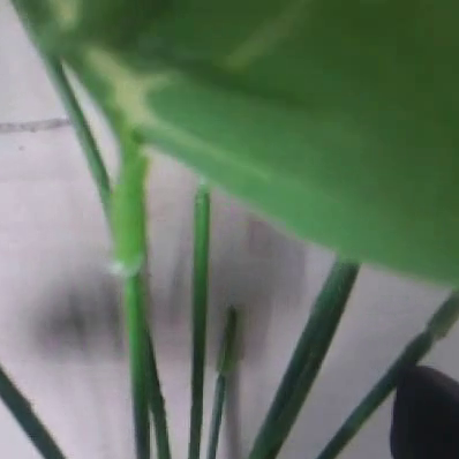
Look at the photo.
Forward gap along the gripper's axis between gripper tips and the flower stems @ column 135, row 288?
35 mm

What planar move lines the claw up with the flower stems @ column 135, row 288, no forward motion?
Left by 9 mm / up by 11 mm

